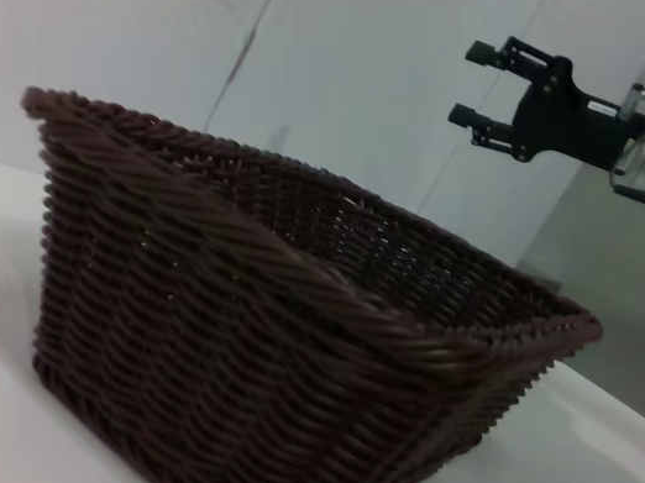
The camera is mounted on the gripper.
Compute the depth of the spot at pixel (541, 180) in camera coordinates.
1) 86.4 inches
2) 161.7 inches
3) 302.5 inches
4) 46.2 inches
4
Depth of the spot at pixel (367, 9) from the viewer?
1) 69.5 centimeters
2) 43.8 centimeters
1
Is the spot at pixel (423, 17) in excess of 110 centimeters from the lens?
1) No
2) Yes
1
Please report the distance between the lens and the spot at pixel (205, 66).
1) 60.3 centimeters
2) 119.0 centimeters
1
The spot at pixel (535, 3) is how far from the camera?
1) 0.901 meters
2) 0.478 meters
1
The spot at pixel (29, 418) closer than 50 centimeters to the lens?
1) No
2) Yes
2
